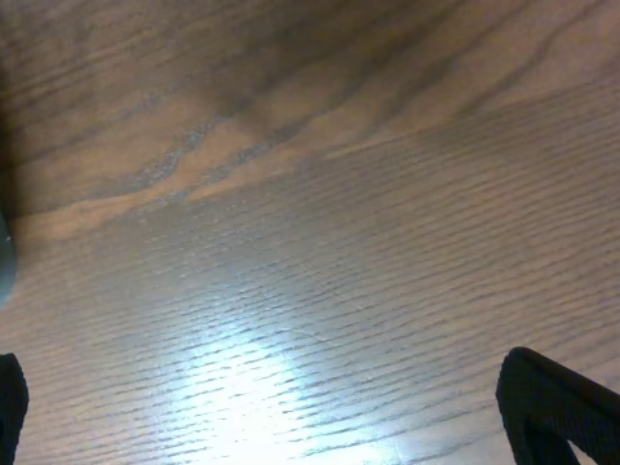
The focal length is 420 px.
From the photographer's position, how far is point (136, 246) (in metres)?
0.220

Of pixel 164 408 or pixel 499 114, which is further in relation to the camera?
pixel 164 408

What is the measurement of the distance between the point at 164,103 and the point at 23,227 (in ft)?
0.352

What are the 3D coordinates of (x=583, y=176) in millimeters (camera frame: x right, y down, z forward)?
(128, -27, 208)

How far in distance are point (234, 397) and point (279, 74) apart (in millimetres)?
172

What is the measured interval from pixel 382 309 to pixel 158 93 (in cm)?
16.1

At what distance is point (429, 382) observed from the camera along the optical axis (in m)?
0.222

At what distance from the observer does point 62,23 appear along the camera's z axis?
209 millimetres

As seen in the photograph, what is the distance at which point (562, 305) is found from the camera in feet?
0.706

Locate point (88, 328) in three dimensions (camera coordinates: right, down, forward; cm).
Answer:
(-12.5, 5.4, 22.6)

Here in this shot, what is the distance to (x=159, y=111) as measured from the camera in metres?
0.212

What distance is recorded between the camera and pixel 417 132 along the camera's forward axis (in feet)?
0.684

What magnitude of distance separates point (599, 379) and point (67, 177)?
0.293 metres

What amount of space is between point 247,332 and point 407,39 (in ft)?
0.549

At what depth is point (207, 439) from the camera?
0.230 meters

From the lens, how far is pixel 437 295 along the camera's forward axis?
0.217m

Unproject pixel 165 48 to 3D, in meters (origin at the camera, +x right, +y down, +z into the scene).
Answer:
(-0.074, -0.095, 0.208)

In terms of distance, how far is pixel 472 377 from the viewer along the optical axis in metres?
0.221

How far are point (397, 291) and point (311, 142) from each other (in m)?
0.086

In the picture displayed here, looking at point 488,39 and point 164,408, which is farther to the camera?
point 164,408
